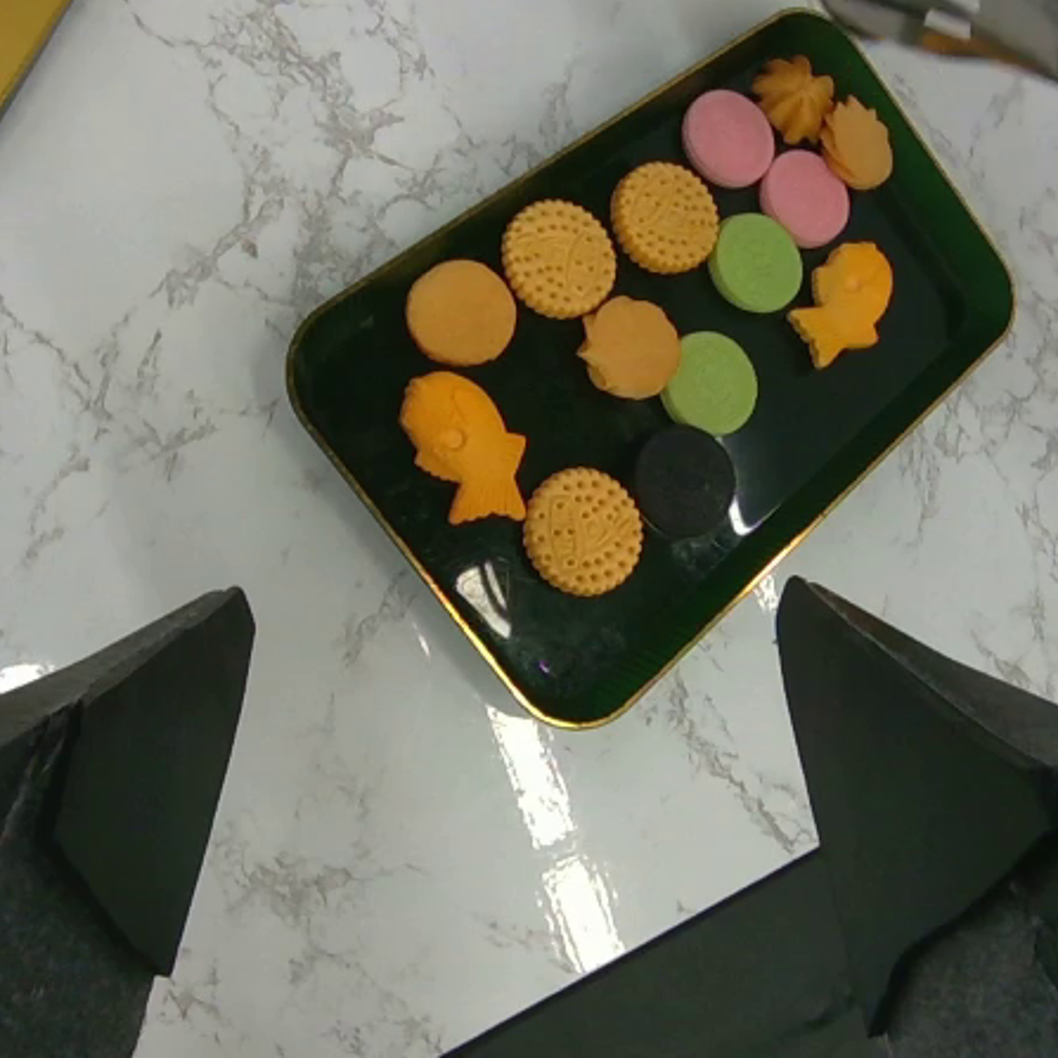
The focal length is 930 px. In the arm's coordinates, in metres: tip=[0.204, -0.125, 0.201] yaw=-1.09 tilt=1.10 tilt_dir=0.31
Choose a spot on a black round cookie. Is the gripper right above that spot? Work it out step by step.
Black round cookie: at (682, 476)
Going straight down, the gripper lands at: (344, 644)
Error right in the image ≈ 0.128 m
Error up in the image ≈ 0.066 m
Image right, in the arm's axes = (cos(yaw), sin(yaw)) = (cos(-1.09), sin(-1.09)) = (0.462, -0.887)
Image up, in the arm's axes = (-sin(yaw), cos(yaw)) = (0.887, 0.462)
Move = error right × image right + error up × image up = 0.128 × (0.462, -0.887) + 0.066 × (0.887, 0.462) = (0.118, -0.083) m
Target = tip + move = (0.204, -0.125) + (0.118, -0.083) = (0.322, -0.208) m
Distance to move = √(0.118² + (-0.083)²) = 0.144 m
Lined up (within 0.02 m)? 0.144 ≥ 0.02, so no
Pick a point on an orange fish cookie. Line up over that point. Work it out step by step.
Orange fish cookie: at (450, 420)
Going straight down, the gripper lands at: (344, 644)
Error right in the image ≈ 0.033 m
Error up in the image ≈ 0.080 m
Image right, in the arm's axes = (cos(yaw), sin(yaw)) = (cos(-1.09), sin(-1.09)) = (0.462, -0.887)
Image up, in the arm's axes = (-sin(yaw), cos(yaw)) = (0.887, 0.462)
Move = error right × image right + error up × image up = 0.033 × (0.462, -0.887) + 0.080 × (0.887, 0.462) = (0.086, 0.008) m
Target = tip + move = (0.204, -0.125) + (0.086, 0.008) = (0.290, -0.117) m
Distance to move = √(0.086² + 0.008²) = 0.086 m
Lined up to begin with (within 0.02 m)? 0.086 ≥ 0.02, so no
